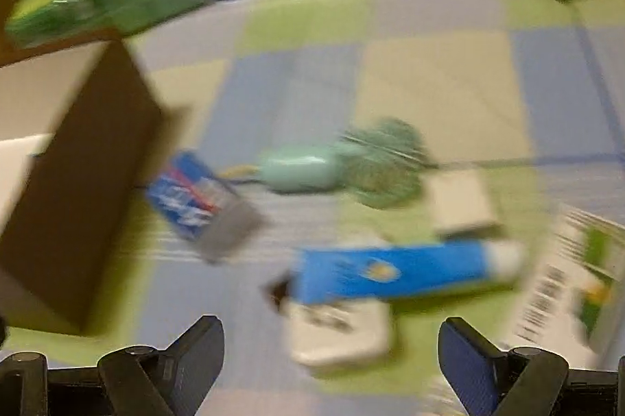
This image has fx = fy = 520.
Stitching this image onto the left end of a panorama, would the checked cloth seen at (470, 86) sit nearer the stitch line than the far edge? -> Yes
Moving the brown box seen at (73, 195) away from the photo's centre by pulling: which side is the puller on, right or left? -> Left
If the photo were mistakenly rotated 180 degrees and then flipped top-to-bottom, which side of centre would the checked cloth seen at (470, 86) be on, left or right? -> Left
